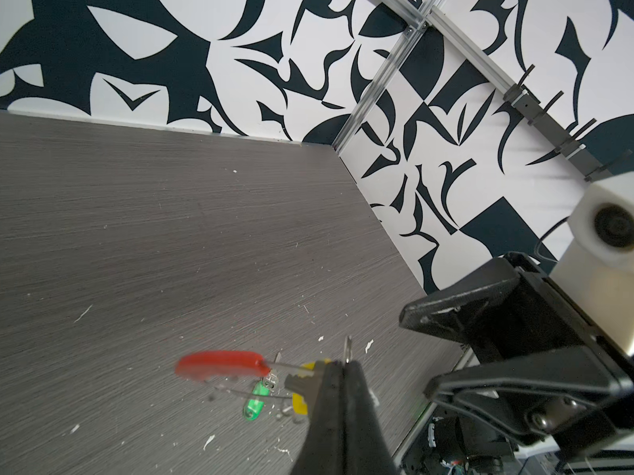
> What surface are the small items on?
They are on a dark grey-brown surface with a wood-grain look.
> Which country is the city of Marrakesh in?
Marrakesh is in Morocco.
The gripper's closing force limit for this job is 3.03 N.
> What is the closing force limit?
The closing force limit is 3.03 N.
> what is distance of the surface at x=228, y=166 to the camera
Along the camera's viewing axis, the surface at x=228, y=166 is 24 inches out.
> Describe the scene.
A dark wood-grain surface is seen from a gripper, with a few small red, green and yellow items near the bottom of the view. Black robot gripper fingers are on the right, attached to a white body. Panels with a bold dark and white abstract pattern stand behind the surface.
> Estimate depth: the point at x=253, y=405.
Along the camera's viewing axis, the point at x=253, y=405 is 15 inches out.
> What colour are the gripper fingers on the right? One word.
Black
> How far off is the surface at x=516, y=182 from whoever took this picture?
The camera is separated from the surface at x=516, y=182 by 23 inches.
